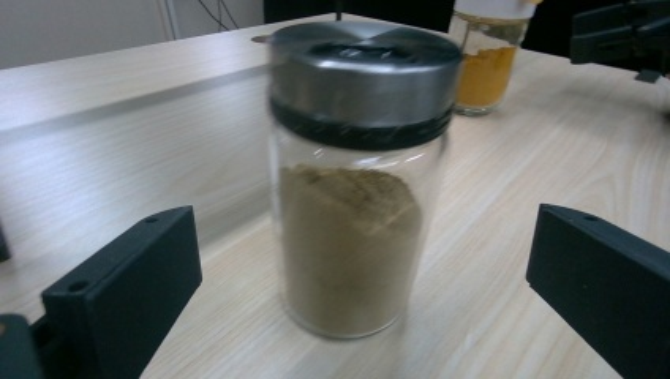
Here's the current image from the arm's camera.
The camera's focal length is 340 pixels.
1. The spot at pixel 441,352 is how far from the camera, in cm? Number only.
12.9
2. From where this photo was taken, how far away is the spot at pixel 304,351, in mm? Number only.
127
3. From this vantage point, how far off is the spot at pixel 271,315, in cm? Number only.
13.9
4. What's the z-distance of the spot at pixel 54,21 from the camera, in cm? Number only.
125.6
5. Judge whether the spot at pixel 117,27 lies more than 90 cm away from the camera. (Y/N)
Y
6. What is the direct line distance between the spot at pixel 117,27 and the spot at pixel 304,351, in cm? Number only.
169.0
